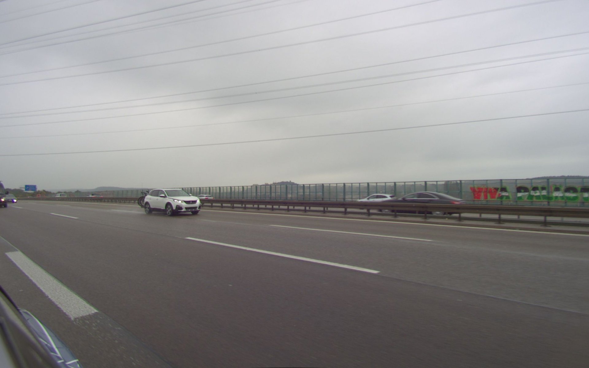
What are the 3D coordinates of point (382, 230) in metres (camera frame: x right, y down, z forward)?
(3.01, 1.49, 9.94)

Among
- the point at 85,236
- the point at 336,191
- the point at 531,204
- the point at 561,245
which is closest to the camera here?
the point at 561,245

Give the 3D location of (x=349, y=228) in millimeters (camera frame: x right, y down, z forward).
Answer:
(1996, 1501, 10288)

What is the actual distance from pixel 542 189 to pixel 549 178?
104 cm

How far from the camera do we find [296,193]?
44048 mm

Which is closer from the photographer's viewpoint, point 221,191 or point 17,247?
point 17,247

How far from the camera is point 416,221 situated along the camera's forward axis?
12.3 meters

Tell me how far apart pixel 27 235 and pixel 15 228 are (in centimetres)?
302

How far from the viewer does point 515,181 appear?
89.7 ft

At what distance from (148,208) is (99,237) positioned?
9594mm

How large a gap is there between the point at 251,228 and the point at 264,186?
125 feet

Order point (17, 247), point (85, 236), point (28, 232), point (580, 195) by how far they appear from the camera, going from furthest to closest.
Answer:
point (580, 195) > point (28, 232) > point (85, 236) > point (17, 247)

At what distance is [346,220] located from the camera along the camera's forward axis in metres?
13.3

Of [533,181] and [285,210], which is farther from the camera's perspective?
[533,181]

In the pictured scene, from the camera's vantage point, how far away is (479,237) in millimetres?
8155

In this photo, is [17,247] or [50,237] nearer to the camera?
[17,247]

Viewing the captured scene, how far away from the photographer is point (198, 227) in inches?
447

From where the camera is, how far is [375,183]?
1419 inches

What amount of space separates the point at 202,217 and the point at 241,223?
452 cm

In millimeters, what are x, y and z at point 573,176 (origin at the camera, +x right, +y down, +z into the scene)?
(22941, -499, 24748)

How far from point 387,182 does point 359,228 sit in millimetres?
26432

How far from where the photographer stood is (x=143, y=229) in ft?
36.8

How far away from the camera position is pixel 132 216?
17557 mm
